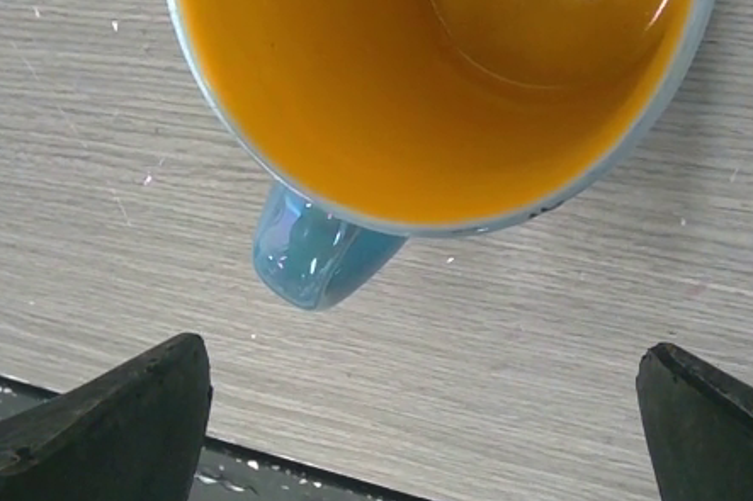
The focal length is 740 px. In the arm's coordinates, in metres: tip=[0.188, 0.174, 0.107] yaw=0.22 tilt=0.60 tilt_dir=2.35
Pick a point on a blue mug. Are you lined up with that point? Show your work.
Blue mug: at (403, 2)
Spot straight below the gripper: (531, 217)
Gap right in the picture ≈ -0.028 m
Gap up in the picture ≈ 0.066 m
Picture right, in the arm's axes = (cos(yaw), sin(yaw)) = (cos(0.22), sin(0.22)) = (0.976, 0.218)
Picture up, in the arm's axes = (-sin(yaw), cos(yaw)) = (-0.218, 0.976)
Move = gap right * picture right + gap up * picture up = -0.028 * (0.976, 0.218) + 0.066 * (-0.218, 0.976) = (-0.042, 0.058) m
Goal = tip + move = (0.188, 0.174) + (-0.042, 0.058) = (0.146, 0.232) m
Distance to move = sqrt((-0.042)^2 + 0.058^2) = 0.072 m
Lined up (within 0.02 m)? 0.072 >= 0.02, so no
